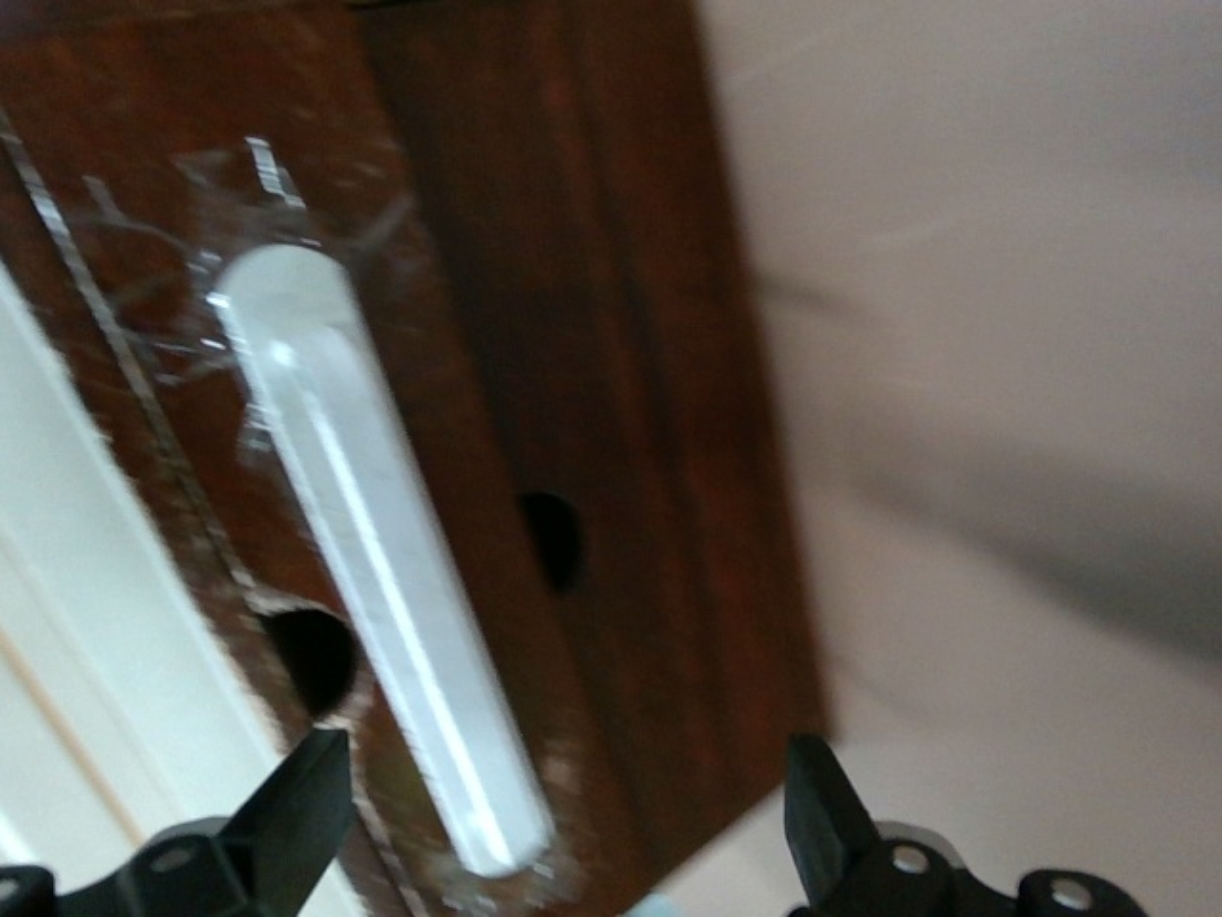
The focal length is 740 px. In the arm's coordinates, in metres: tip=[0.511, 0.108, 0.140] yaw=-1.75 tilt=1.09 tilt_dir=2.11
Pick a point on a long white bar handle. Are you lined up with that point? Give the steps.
Long white bar handle: at (371, 556)
Going straight down, the gripper lands at: (978, 439)
Offset right in the picture ≈ -0.074 m
Offset up in the picture ≈ -0.012 m
Picture right, in the arm's axes = (cos(yaw), sin(yaw)) = (cos(-1.75), sin(-1.75)) = (-0.178, -0.984)
Picture up, in the arm's axes = (-sin(yaw), cos(yaw)) = (0.984, -0.178)
Move = offset right × picture right + offset up × picture up = -0.074 × (-0.178, -0.984) + (-0.012) × (0.984, -0.178) = (0.001, 0.075) m
Goal = tip + move = (0.511, 0.108) + (0.001, 0.075) = (0.512, 0.183) m
Length of the move = √(0.001² + 0.075²) = 0.075 m
Lined up (within 0.02 m)? 0.075 ≥ 0.02, so no
